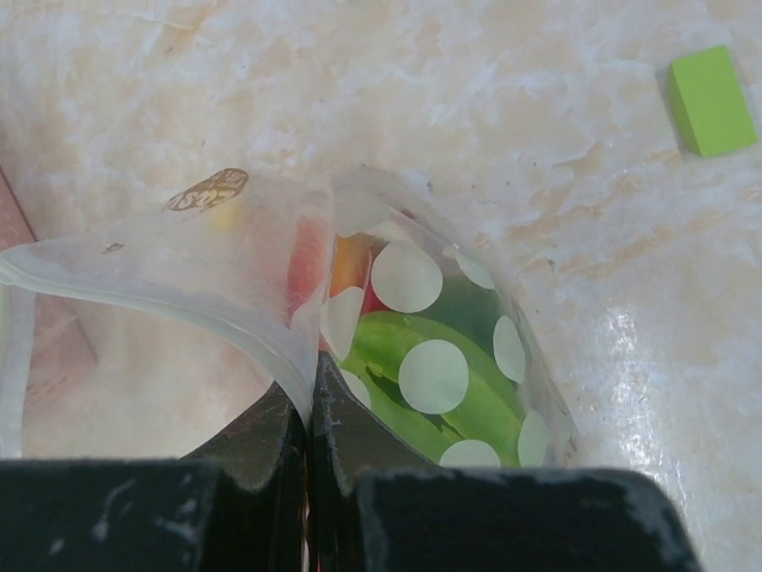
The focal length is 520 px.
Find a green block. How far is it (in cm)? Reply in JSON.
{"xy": [707, 98], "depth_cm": 25.9}
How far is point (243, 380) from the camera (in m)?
0.342
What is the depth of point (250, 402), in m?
0.339
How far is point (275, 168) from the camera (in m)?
0.346
